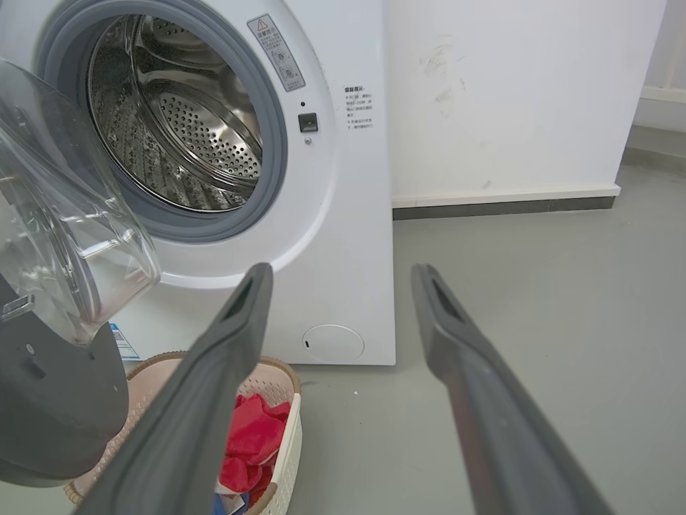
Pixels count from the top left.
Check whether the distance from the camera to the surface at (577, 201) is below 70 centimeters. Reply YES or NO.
NO
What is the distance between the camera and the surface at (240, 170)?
86.5 centimeters
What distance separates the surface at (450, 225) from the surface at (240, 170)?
64.1 centimeters
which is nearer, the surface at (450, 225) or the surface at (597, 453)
the surface at (597, 453)
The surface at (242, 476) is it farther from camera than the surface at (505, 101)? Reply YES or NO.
NO
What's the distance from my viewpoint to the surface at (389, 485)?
53.7 centimeters
